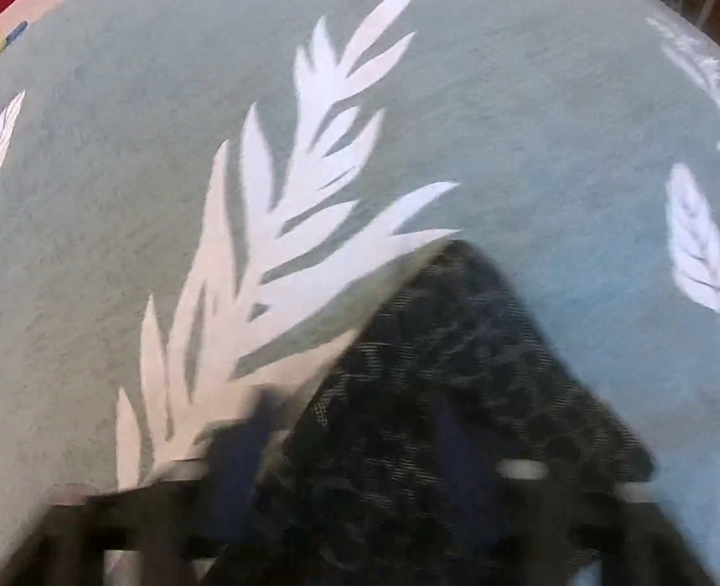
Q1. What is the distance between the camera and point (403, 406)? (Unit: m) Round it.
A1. approximately 0.11 metres

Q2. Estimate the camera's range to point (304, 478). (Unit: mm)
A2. approximately 106 millimetres

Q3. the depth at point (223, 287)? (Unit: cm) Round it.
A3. approximately 13 centimetres

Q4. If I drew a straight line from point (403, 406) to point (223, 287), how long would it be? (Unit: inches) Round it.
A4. approximately 3 inches

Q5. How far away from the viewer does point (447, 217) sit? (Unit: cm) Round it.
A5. approximately 14 centimetres

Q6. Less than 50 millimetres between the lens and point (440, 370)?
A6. no

